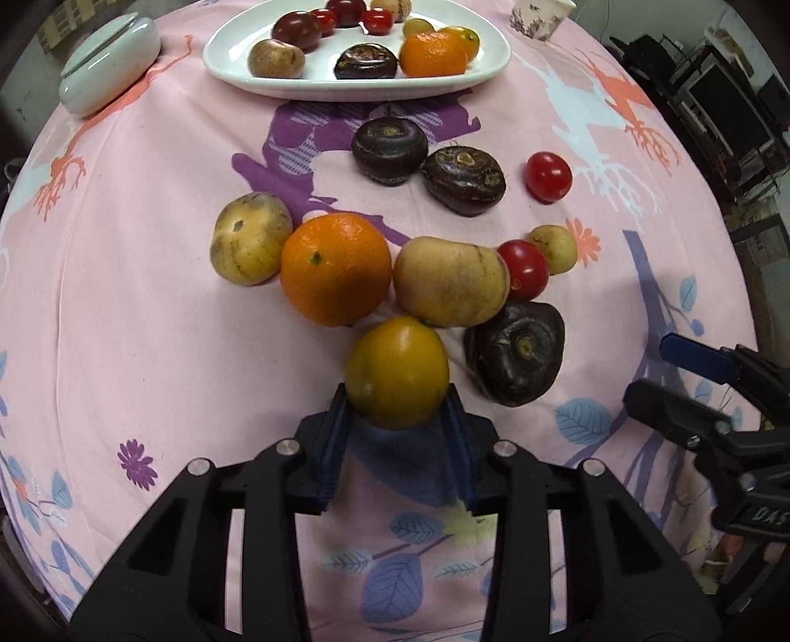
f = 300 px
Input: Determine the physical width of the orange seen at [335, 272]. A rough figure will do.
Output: Probably around 4 centimetres.
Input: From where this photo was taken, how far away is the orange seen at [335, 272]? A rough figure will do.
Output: 10 centimetres or so.
